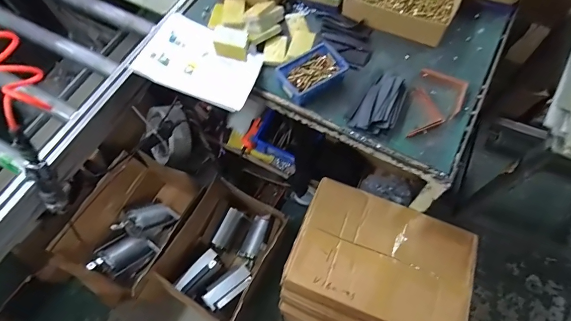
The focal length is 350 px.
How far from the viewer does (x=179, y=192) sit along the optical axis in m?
1.52

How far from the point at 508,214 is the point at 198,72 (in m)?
1.39

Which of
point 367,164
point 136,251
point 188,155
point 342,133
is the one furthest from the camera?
point 188,155

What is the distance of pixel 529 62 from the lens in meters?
1.22

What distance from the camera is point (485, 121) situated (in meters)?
1.46

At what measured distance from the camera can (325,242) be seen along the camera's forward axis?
849mm

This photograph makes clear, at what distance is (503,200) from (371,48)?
1.07m

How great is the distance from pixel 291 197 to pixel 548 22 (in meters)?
1.09

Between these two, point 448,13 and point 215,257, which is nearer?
point 448,13

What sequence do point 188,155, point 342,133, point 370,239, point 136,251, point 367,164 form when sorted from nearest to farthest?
point 342,133 → point 370,239 → point 367,164 → point 136,251 → point 188,155

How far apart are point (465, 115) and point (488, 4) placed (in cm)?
35.2

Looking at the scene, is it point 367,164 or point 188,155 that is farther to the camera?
point 188,155

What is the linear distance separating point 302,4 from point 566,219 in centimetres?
141.2

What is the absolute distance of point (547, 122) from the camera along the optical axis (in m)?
0.78

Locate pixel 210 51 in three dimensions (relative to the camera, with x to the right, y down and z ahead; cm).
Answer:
(-18.1, -26.3, 87.1)

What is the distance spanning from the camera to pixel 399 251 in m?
0.85

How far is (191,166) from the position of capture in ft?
4.93

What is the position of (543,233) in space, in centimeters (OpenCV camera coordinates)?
(105.3, 30.0, 140.5)

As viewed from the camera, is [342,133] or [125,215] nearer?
[342,133]

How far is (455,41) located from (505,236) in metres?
0.98

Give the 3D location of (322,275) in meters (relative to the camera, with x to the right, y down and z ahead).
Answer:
(0.087, 0.265, 0.810)

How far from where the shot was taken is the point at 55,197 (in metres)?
0.77

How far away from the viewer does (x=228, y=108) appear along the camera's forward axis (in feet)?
2.57
